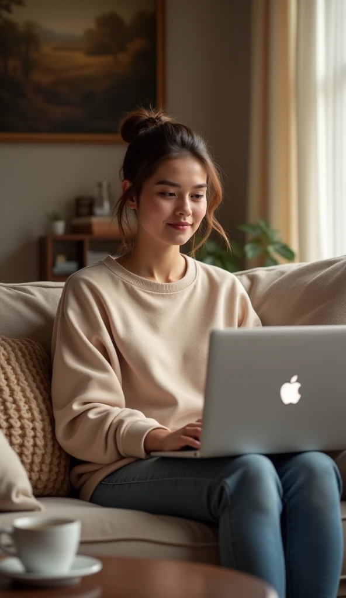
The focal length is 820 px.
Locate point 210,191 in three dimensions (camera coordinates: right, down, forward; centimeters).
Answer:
(10, -28, 215)

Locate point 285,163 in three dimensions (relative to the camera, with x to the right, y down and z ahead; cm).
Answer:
(59, -71, 430)

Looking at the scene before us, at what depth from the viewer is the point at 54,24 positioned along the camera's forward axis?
4824mm

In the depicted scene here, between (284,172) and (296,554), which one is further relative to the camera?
(284,172)

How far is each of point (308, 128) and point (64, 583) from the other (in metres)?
3.38

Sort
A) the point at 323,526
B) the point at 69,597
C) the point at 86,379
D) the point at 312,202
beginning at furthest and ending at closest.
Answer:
the point at 312,202, the point at 86,379, the point at 323,526, the point at 69,597

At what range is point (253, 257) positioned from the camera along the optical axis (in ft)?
14.0

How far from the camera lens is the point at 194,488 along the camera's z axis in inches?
59.9

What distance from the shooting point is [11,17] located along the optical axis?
15.6 ft

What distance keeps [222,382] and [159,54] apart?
3935mm

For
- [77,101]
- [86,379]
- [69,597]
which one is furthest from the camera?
[77,101]

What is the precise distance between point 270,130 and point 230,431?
3.16 metres

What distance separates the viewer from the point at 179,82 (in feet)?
16.5

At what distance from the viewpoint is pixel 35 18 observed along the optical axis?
4797 mm

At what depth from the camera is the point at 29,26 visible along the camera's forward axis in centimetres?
480

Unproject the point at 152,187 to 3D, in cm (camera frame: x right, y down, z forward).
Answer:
(-5, -26, 189)

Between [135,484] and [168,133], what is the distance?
81 cm

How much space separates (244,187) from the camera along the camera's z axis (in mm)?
5031

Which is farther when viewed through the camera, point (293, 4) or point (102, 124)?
point (102, 124)

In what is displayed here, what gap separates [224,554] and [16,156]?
381cm

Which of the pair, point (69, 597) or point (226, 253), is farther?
point (226, 253)

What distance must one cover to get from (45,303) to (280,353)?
0.79 meters

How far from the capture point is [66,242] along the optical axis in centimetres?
495
